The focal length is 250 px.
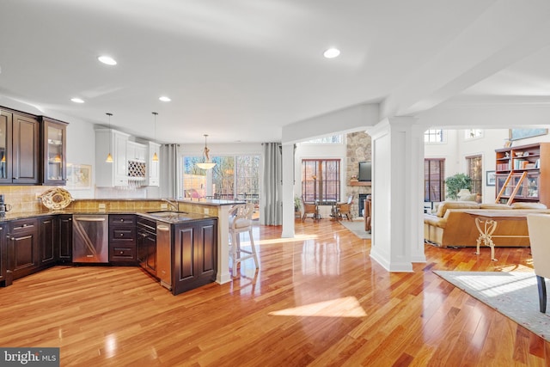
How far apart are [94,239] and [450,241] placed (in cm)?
649

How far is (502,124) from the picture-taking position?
4156mm

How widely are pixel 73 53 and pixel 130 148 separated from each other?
432 centimetres

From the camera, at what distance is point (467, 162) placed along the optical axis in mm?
9922

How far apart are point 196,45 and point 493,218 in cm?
541

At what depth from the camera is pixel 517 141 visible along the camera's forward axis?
25.9ft

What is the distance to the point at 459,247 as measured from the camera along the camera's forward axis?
17.0 feet

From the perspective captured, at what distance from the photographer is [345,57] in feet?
8.35

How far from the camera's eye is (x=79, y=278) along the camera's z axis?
354 cm

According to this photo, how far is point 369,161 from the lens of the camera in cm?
946

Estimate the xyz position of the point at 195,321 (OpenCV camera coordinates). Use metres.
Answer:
(-0.76, 1.32, 2.44)

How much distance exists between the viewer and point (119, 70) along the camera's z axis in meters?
2.88

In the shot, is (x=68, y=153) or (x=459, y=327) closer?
(x=459, y=327)

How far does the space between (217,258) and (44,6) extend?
2948 mm

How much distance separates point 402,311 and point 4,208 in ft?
17.5

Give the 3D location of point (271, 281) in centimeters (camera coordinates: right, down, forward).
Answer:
(-4, 131, 341)

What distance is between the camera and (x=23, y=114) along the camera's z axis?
3814mm

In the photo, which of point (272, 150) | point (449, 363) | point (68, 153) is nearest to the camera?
point (449, 363)

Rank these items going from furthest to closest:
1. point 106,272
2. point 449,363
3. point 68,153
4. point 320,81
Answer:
point 68,153 > point 106,272 > point 320,81 > point 449,363

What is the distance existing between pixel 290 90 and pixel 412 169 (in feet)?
7.78

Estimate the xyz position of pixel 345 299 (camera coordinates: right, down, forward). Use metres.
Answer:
(0.79, 1.31, 2.88)

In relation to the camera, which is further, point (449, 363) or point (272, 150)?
point (272, 150)
